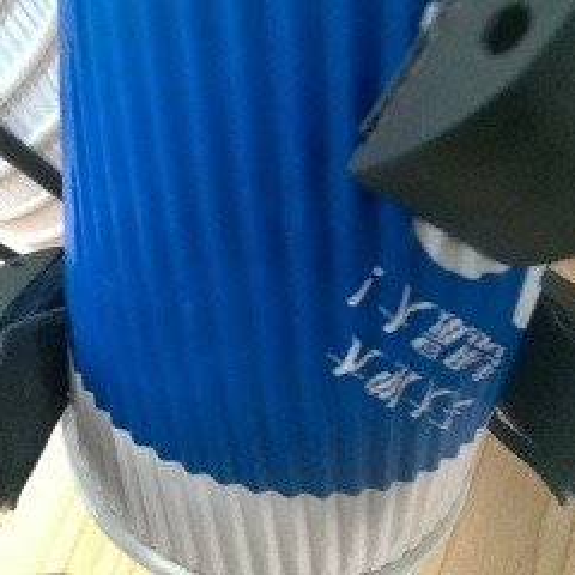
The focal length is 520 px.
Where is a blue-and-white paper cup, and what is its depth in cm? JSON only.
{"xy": [298, 329], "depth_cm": 6.2}
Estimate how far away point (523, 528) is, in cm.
12.4
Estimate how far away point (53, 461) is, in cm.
20.1
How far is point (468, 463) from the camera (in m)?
0.081
